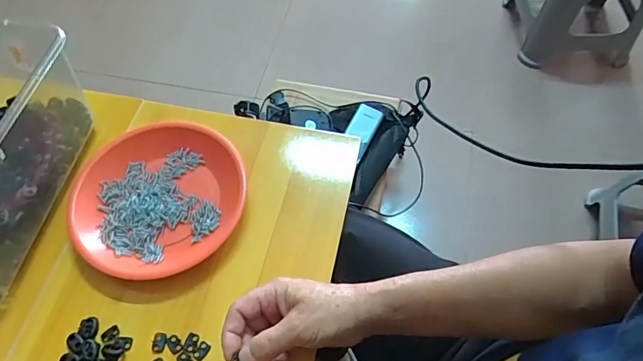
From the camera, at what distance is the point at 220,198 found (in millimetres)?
523

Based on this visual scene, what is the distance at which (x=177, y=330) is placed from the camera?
452 mm

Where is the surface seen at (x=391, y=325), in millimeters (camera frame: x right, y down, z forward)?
(63, 130, 402)

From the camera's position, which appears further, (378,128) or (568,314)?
(378,128)

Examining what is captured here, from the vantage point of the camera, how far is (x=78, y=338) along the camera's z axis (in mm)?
448

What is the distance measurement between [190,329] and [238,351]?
8.7cm

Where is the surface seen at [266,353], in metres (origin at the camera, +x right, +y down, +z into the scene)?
(-0.047, 0.147, 0.379)

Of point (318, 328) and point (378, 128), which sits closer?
point (318, 328)

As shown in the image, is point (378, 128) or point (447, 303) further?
point (378, 128)

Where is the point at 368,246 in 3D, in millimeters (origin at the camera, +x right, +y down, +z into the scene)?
(55, 78, 528)

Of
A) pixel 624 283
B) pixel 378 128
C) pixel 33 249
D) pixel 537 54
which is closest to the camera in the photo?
pixel 624 283

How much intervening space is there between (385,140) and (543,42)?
0.73m

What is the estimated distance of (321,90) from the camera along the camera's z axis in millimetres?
975

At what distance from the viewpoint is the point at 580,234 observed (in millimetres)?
1181

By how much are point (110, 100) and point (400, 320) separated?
0.47 metres

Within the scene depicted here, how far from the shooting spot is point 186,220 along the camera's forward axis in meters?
0.51

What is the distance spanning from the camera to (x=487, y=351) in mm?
447

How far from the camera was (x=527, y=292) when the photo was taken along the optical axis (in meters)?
0.39

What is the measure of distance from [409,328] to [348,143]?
0.25 m

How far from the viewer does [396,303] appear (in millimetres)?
391

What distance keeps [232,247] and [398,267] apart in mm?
196

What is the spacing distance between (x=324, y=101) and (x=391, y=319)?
2.063 ft

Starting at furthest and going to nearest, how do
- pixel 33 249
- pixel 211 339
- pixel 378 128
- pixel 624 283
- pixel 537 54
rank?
pixel 537 54 > pixel 378 128 > pixel 33 249 > pixel 211 339 > pixel 624 283
